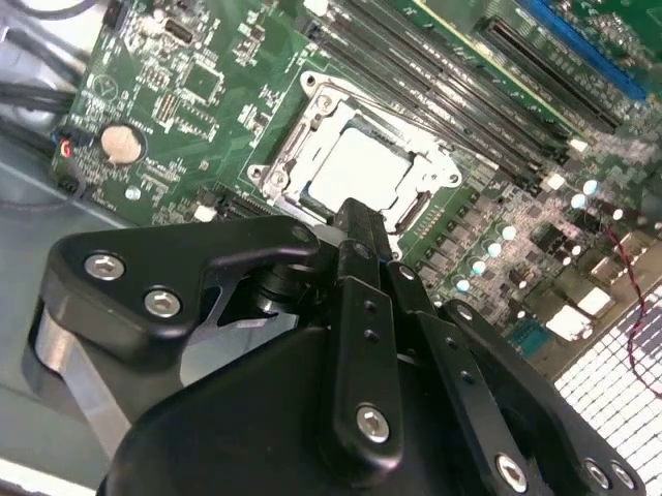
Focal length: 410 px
Q1. Estimate how far from the lens point x=371, y=329 is. (Unit: centimeters)
A1. 8.5 cm

Q2. Seen from the camera, which is farther off, the cpu at x=362, y=171 or point x=410, y=412?
A2. The cpu at x=362, y=171

Q3. How distant is point x=410, y=412 from point x=59, y=189? (Unit: centimeters)
A3. 22.7 cm

Q4. In terms of distance to the camera, which is greater: point x=347, y=216 or point x=59, y=189?
A4. Point x=59, y=189

Q5. Between point x=403, y=68 and the cpu at x=362, y=171, how far is it? (Unit: centimeters)
A5. 5.5 cm

Q6. How far is point x=487, y=34 from where the picture was taken? (Unit: centimeters)
A6. 19.5 cm

